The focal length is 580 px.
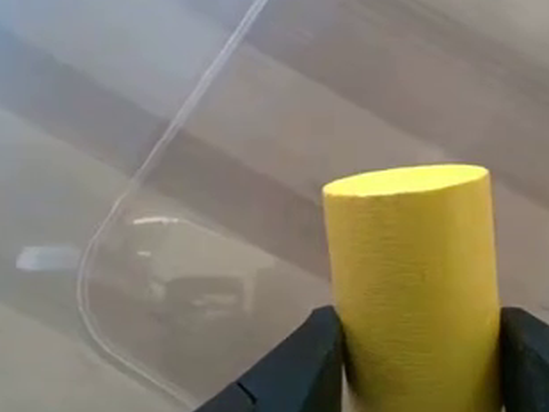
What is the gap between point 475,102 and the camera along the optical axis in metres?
0.147

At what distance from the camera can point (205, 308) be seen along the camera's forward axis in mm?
152

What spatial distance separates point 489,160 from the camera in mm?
146

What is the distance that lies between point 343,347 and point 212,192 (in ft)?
0.221

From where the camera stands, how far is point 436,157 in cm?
14.7

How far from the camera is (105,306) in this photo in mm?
155

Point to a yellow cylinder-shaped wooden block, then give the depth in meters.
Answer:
(413, 336), 0.092 meters

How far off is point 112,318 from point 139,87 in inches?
2.36

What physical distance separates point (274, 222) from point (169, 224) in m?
0.027

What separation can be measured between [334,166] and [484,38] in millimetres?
52

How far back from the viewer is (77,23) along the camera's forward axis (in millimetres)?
161

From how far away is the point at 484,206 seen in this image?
9.4cm

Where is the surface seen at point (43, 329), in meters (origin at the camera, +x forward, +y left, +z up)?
(0.157, 0.058, -0.032)

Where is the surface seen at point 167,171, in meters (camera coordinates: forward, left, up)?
(0.155, 0.027, 0.009)

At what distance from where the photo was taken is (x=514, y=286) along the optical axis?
14.3 cm
